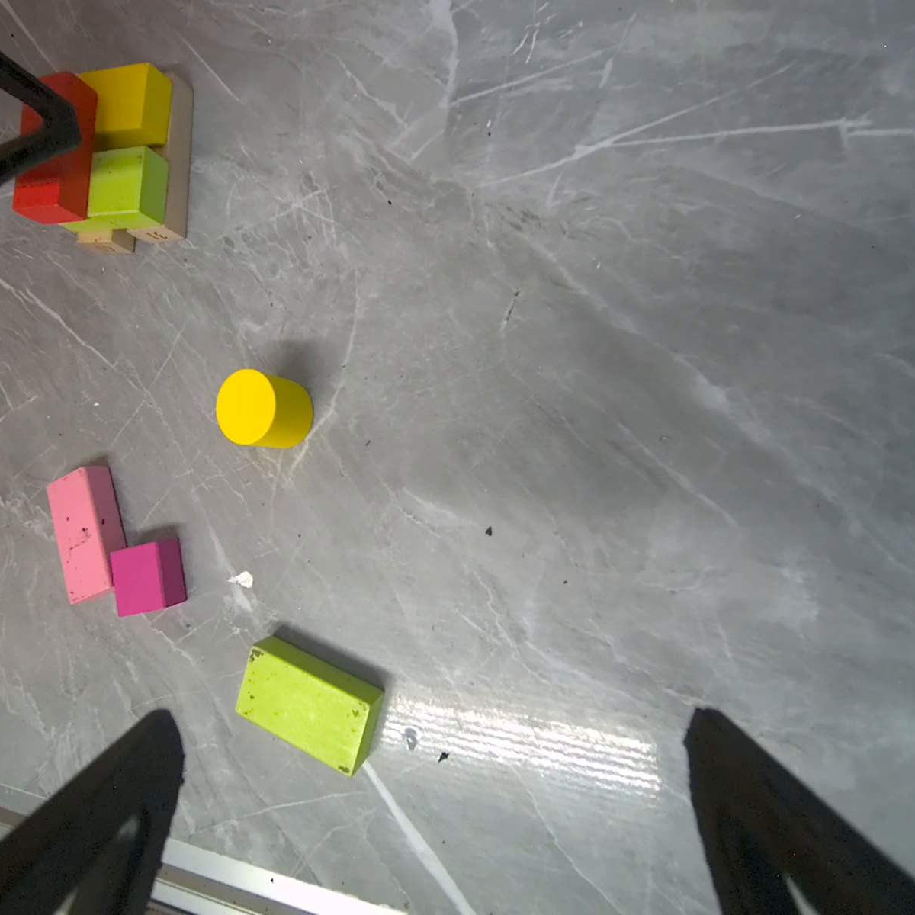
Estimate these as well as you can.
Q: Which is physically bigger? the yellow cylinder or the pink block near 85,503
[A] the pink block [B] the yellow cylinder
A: A
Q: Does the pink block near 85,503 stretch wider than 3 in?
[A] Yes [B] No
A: B
